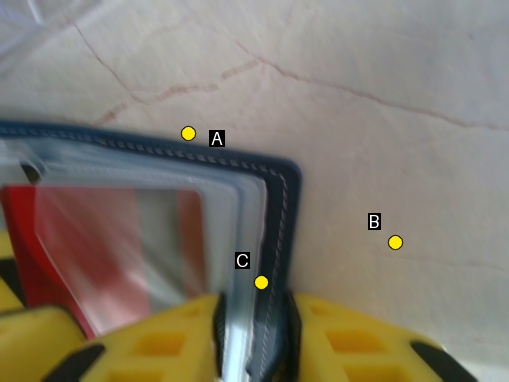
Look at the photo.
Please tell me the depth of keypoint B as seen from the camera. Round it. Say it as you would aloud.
eight centimetres
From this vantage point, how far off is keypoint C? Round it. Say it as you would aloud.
nine centimetres
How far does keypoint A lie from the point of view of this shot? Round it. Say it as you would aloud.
eight centimetres
